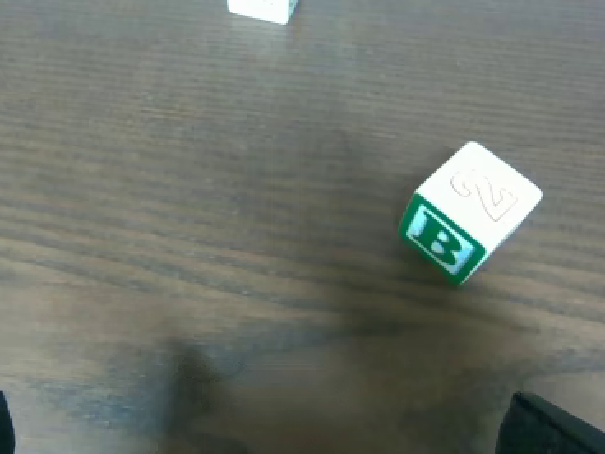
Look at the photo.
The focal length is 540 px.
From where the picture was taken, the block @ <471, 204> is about 6.7 inches away.
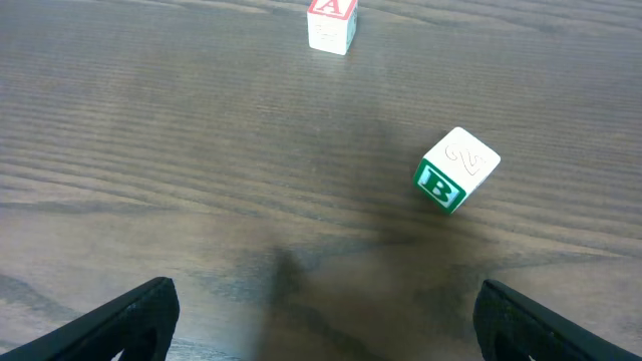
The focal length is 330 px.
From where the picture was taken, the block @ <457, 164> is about 6.7 inches away.
